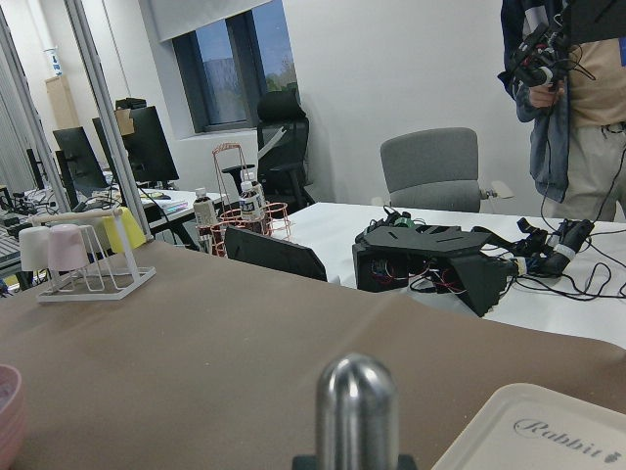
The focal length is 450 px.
Operator: Let me know the depth of the point at (x=312, y=207). I need it in feet. Digits only.
Robot: 5.6
Operator: farther from camera: the point at (x=434, y=86) than the point at (x=453, y=129)? (Y/N)
Robot: Y
Operator: I need the actual distance from the point at (x=434, y=86) to the point at (x=453, y=129), not the on-screen one. I need it in feet. Digits only.
Robot: 1.8
Operator: depth of the point at (x=217, y=301)
I need it in feet. Digits only.
Robot: 2.8
Operator: How far off is the point at (x=208, y=370) from whoever took this picture (feet)? Digits only.
Robot: 2.1
